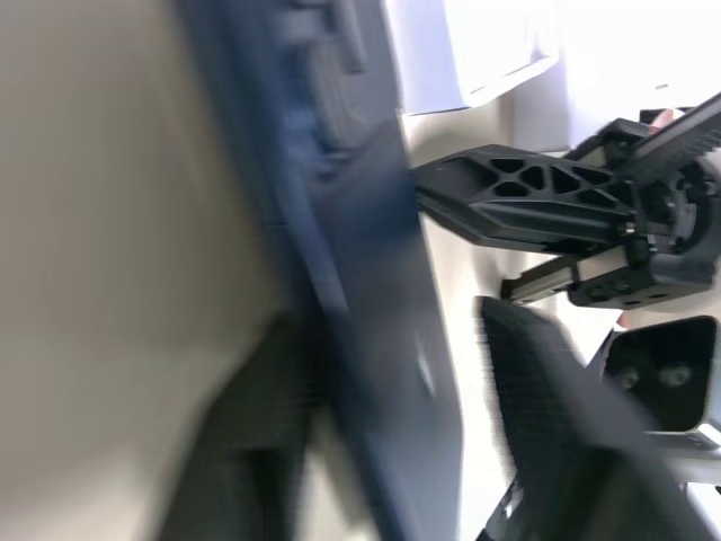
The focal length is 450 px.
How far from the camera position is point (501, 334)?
3.34 inches

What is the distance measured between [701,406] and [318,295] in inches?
5.57

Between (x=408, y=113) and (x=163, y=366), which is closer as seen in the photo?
(x=163, y=366)

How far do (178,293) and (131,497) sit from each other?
35mm

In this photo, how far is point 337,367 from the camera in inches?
3.23

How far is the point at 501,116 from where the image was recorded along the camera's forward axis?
19.9cm

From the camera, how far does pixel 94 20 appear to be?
2.48 inches

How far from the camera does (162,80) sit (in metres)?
0.071

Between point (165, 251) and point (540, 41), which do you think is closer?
point (165, 251)

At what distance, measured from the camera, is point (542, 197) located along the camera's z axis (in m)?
0.138

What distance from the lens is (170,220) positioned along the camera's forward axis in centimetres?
7.5

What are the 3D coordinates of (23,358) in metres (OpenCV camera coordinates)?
(-0.047, 0.012, 0.061)

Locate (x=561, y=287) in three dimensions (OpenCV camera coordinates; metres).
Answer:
(0.079, 0.006, 0.174)

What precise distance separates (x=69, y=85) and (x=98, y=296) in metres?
0.031

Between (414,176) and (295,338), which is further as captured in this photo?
(414,176)

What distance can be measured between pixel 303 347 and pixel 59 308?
0.038 meters

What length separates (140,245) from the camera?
2.82 inches

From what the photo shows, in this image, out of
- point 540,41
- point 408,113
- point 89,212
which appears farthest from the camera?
point 540,41

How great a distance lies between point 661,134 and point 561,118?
0.080 m

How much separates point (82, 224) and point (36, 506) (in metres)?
0.042

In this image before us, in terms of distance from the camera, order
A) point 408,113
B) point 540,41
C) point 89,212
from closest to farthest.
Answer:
point 89,212 < point 408,113 < point 540,41

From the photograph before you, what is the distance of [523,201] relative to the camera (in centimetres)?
13.4

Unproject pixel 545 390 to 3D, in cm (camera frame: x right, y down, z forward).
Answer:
(2.9, 1.9, 6.9)
